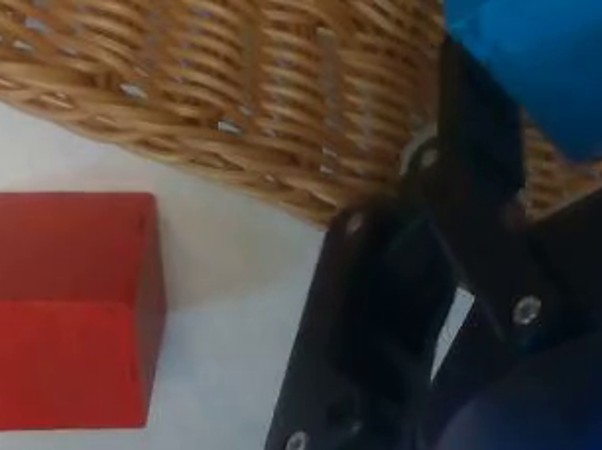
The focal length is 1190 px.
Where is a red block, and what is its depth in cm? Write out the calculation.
Position in the image: (58, 283)
Edges: (54, 193), (54, 427)
Apparent size = 427 - 193 = 234 px
Actual size: about 6.8 cm
Distance = focal length * actual size / apparent size = 1190 * 6.8 / 234 = 34.6 cm
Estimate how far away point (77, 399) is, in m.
0.341
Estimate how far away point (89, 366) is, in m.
0.334
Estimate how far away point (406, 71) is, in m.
0.322
